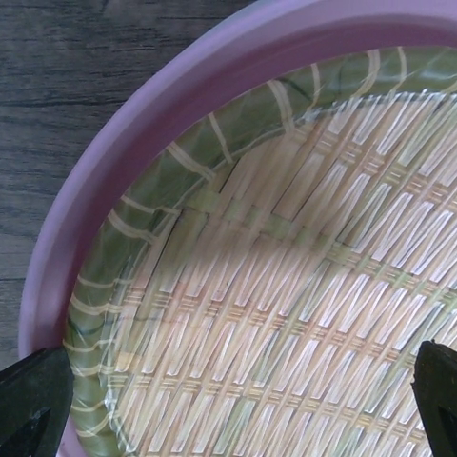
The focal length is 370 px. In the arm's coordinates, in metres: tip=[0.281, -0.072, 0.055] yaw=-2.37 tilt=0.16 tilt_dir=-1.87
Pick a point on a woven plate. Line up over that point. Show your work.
Woven plate: at (345, 218)
Spot straight below the gripper: (229, 307)
Gap right in the image: about 0.038 m
Gap up in the image: about 0.027 m
Image right, in the arm's axes = (cos(yaw), sin(yaw)) = (cos(-2.37), sin(-2.37)) = (-0.717, -0.697)
Image up, in the arm's axes = (-sin(yaw), cos(yaw)) = (0.697, -0.717)
Move = gap right * image right + gap up * image up = 0.038 * (-0.717, -0.697) + 0.027 * (0.697, -0.717) = (-0.008, -0.046) m
Target = tip + move = (0.281, -0.072) + (-0.008, -0.046) = (0.273, -0.118) m
Length of the move = sqrt((-0.008)^2 + (-0.046)^2) = 0.047 m
Lined up before the move (within 0.02 m)? 0.047 >= 0.02, so no
